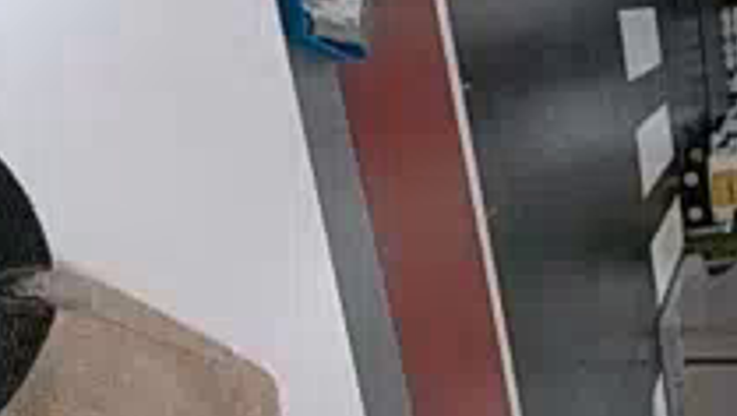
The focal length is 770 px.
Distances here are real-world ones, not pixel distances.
direct distance the spot at (x=467, y=135)–the spot at (x=364, y=51) ... 1.06 meters
the spot at (x=481, y=262)–the spot at (x=5, y=93) distance ... 2.80 meters
real distance the spot at (x=118, y=33) to the spot at (x=160, y=100) ... 0.04 meters
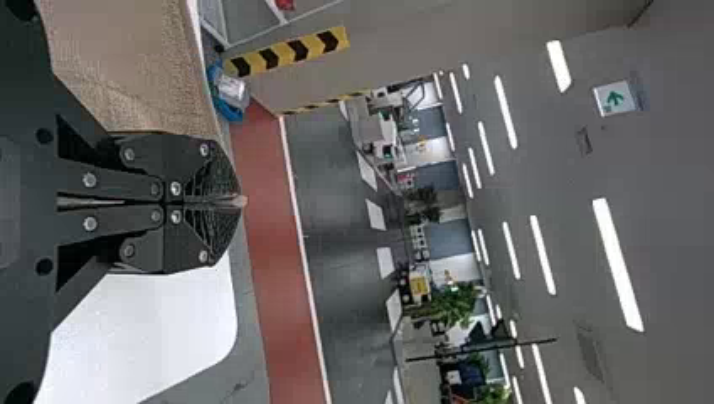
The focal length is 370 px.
direct distance the spot at (x=127, y=381)–the spot at (x=341, y=329) ... 3.47 meters
the spot at (x=511, y=192)–the spot at (x=531, y=244) distance ... 1.17 meters
real distance the spot at (x=635, y=340) to the spot at (x=595, y=337) ... 1.04 meters
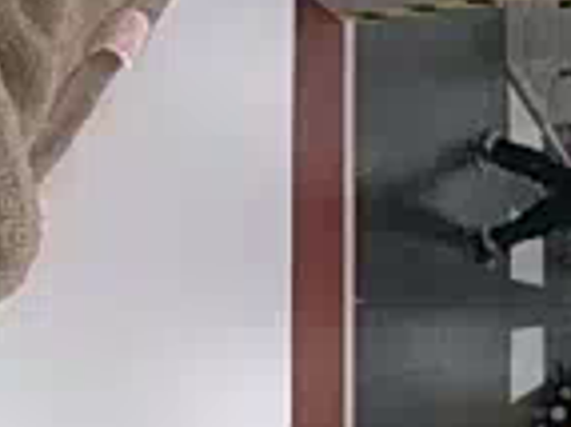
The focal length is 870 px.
direct distance the spot at (x=437, y=417)–the spot at (x=329, y=297) ... 1.67 meters
the spot at (x=537, y=9)–the spot at (x=393, y=349) distance ... 3.92 meters
real distance the spot at (x=253, y=73) to the spot at (x=469, y=269) ... 4.73 meters
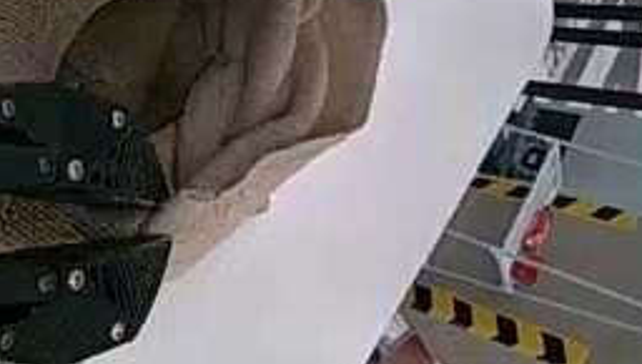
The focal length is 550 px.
direct distance the spot at (x=249, y=347)–the spot at (x=337, y=264) ... 0.11 meters
the spot at (x=420, y=335)–the spot at (x=267, y=61) distance ... 2.53 meters
real distance the spot at (x=640, y=204) to the spot at (x=171, y=327) ... 2.26 meters
